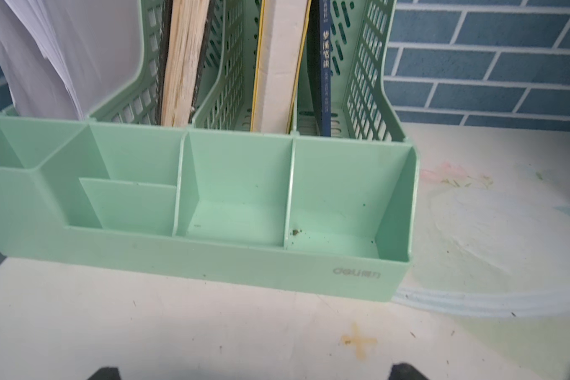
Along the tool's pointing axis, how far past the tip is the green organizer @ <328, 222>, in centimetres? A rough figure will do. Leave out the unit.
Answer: 15
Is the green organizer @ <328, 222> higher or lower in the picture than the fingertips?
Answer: higher
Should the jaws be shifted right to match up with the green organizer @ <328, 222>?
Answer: yes
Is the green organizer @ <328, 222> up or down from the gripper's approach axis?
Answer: down
